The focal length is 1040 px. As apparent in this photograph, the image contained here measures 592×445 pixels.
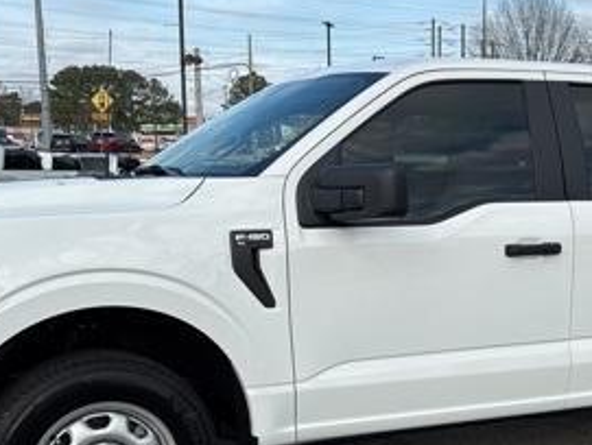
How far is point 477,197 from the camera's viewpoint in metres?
4.31

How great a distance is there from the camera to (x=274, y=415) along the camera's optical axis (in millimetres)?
3970

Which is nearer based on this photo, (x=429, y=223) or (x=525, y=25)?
(x=429, y=223)

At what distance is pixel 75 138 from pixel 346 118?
63018 mm

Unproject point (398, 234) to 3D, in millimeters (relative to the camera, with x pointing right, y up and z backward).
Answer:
(406, -47, -4085)

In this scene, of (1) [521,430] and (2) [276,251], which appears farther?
(1) [521,430]

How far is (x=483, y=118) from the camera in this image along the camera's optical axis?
4.44 metres

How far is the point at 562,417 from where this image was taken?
19.9 feet

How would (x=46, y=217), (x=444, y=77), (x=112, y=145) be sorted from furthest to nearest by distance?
(x=112, y=145), (x=444, y=77), (x=46, y=217)

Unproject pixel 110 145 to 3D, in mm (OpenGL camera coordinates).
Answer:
(-10350, 4270, -60351)

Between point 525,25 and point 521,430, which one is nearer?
point 521,430

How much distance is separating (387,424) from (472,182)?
107 cm

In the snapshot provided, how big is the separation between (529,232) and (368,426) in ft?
3.49

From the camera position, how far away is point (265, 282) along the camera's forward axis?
12.8 feet

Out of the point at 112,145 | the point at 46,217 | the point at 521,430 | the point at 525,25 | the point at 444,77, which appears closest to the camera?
the point at 46,217

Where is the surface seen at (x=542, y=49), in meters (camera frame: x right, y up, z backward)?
(10.67, 7.48, -44.96)

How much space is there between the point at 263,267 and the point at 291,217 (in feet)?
0.72

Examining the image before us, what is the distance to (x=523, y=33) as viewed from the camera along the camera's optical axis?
46174 mm

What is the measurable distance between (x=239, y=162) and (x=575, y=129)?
4.95ft

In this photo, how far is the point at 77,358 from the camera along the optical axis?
3.79 m

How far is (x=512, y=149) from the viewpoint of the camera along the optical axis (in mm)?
4452

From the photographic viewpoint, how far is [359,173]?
3759 mm

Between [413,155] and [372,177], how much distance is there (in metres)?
0.59
